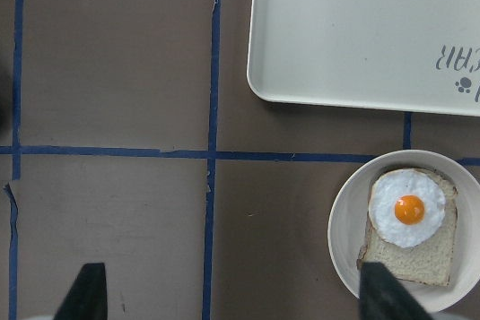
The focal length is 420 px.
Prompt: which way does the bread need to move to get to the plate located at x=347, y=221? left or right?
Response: left

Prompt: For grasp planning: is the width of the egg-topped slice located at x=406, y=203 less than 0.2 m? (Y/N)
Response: Y

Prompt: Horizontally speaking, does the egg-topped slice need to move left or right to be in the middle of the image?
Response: left

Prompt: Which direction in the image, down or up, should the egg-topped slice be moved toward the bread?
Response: down

